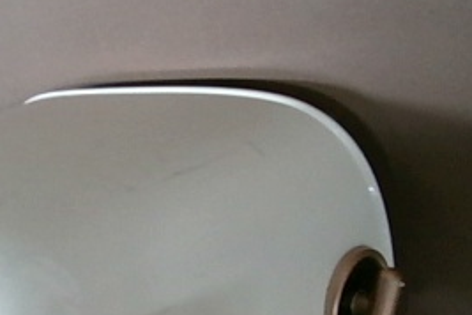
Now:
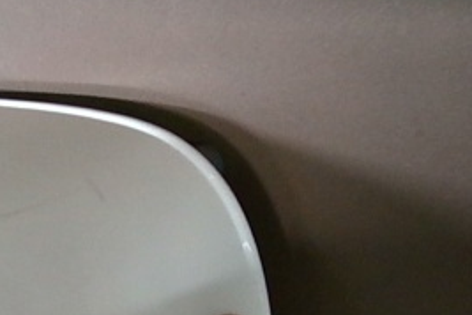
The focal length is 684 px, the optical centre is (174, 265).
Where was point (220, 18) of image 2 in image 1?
[339, 2]
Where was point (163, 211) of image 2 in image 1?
[308, 163]
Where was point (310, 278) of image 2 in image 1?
[422, 216]
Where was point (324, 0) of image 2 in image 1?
out of view
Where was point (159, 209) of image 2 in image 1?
[306, 162]
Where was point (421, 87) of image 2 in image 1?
out of view
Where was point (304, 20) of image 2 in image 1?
out of view
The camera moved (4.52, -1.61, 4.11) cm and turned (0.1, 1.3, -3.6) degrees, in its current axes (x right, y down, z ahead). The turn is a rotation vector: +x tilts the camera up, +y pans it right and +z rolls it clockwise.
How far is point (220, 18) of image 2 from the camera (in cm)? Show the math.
Same point in image 1: (339, 2)
Lens distortion: small
With the camera's turn undone = (339, 2) rotated by (-0.1, -1.3, 3.6) degrees = (339, 15)
Parallax in x = 339 - 220 = 119 px
Pixels from centre = 339 - 174 = 165 px
Depth = (focal length * move right - pixels from centre * move ahead) / parallax = (684 * 4.52 - 165 * 4.11) / 119 = (3091.68 - 678.15) / 119 = 2413.53 / 119 = 20.3 cm
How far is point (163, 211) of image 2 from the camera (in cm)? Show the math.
Same point in image 1: (308, 163)
Lens distortion: small
With the camera's turn undone = (308, 163) rotated by (-0.1, -1.3, 3.6) degrees = (298, 173)
Parallax in x = 298 - 163 = 135 px
Pixels from centre = 298 - 174 = 124 px
Depth = (focal length * move right - pixels from centre * move ahead) / parallax = (684 * 4.52 - 124 * 4.11) / 135 = (3091.68 - 509.64) / 135 = 2582.04 / 135 = 19.1 cm
